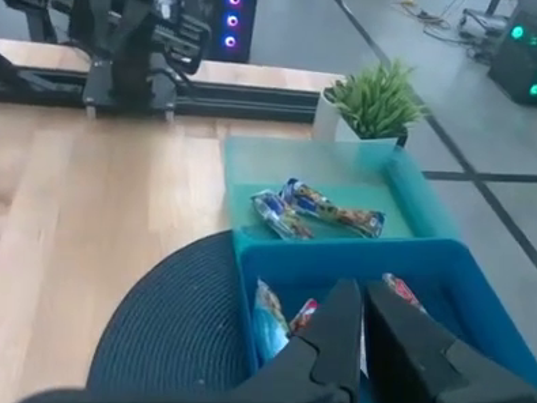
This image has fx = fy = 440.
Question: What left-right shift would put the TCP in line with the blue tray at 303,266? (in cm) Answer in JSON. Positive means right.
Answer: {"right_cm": -2.4}

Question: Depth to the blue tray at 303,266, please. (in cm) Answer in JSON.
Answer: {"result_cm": 46.9}

